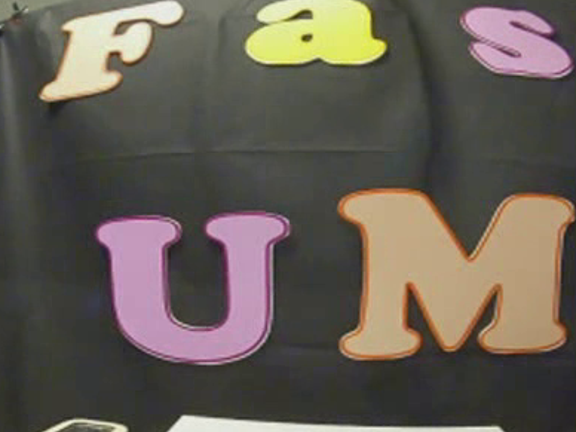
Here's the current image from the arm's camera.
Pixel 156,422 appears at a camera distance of 0.666 meters.
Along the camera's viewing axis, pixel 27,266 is 0.725 meters out.
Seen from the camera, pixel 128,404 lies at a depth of 0.675 meters.
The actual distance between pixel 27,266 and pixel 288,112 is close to 0.524 meters.
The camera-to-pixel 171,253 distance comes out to 0.709 meters.
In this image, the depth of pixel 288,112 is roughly 0.727 meters.
